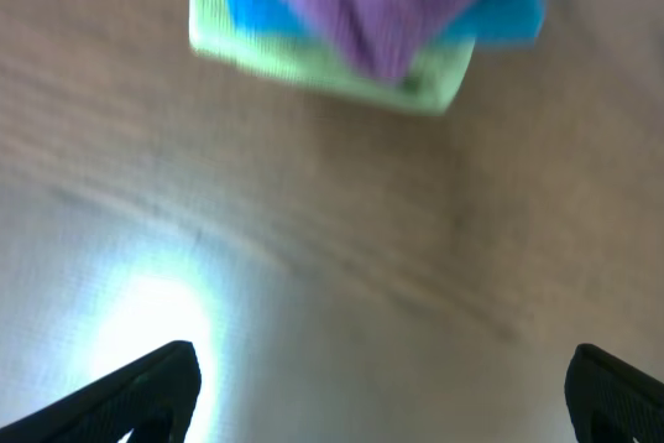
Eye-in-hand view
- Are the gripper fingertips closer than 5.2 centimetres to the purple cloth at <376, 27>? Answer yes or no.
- No
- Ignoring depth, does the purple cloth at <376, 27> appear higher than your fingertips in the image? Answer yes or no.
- Yes
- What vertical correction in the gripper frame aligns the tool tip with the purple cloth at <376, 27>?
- Up 7.1 centimetres
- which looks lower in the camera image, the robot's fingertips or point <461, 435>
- Point <461, 435>
